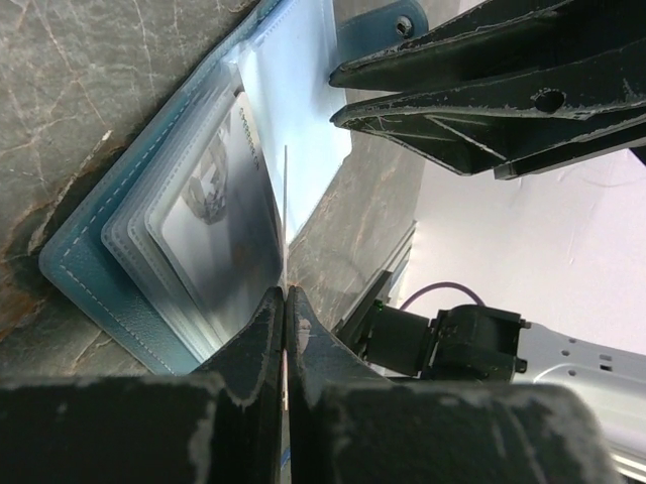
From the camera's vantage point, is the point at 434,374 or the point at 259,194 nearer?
the point at 259,194

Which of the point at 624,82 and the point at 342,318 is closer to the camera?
the point at 624,82

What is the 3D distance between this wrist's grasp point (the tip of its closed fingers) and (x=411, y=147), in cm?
10.3

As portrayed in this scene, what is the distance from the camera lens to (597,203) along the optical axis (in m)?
0.632

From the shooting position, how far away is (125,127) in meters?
0.103

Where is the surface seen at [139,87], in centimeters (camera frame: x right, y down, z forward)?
(-4.5, -3.8, 10.4)

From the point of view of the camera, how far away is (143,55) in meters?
0.103

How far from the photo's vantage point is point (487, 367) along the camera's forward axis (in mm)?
387

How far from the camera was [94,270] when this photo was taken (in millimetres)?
96

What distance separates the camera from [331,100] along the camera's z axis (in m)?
0.205

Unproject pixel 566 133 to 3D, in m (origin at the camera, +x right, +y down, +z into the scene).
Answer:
(0.097, -0.044, 0.182)

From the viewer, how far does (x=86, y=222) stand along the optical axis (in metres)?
0.091

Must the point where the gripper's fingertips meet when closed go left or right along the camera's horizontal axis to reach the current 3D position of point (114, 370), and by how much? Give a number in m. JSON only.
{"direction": "left", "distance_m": 0.047}

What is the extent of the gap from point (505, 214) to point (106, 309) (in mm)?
664

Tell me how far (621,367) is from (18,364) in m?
0.429

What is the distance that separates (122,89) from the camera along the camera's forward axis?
3.91 inches

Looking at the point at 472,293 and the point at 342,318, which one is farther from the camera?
the point at 472,293

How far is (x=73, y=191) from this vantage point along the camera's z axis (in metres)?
0.093

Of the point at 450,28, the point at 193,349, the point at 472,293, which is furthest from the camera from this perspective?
the point at 472,293

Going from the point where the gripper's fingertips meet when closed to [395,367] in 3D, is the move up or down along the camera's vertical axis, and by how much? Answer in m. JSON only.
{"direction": "down", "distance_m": 0.105}

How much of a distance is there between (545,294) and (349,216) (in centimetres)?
50.5

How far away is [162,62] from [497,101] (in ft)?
0.400

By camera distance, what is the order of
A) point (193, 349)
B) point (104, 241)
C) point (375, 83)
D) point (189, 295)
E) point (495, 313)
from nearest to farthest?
point (104, 241) < point (189, 295) < point (193, 349) < point (375, 83) < point (495, 313)

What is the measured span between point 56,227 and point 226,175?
0.157ft

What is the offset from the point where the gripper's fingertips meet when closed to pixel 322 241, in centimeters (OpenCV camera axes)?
(1.2, -1.9, 12.8)

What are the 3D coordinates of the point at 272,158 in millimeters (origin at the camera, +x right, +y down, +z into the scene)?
(-19, -31, 161)

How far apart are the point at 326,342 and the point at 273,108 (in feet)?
0.298
